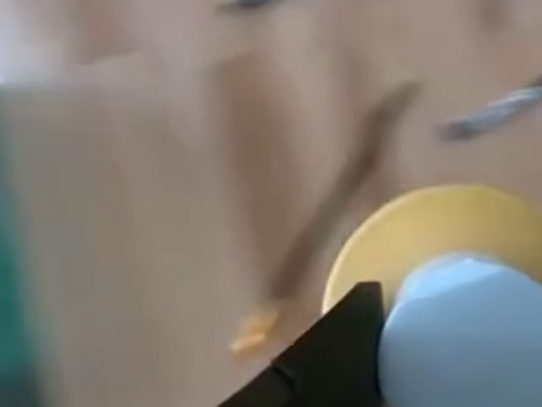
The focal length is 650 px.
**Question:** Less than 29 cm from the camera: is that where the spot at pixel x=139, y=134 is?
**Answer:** No.

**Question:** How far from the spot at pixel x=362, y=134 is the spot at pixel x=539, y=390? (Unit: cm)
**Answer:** Close to 25.2 cm.

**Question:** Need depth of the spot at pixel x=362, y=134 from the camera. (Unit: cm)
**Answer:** It's 32.3 cm away.

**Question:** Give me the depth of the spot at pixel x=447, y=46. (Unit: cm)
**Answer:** 30.3 cm, roughly.

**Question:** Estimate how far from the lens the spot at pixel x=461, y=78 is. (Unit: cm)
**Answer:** 30.1 cm, roughly.

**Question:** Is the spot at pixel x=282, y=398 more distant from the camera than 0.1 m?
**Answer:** No.

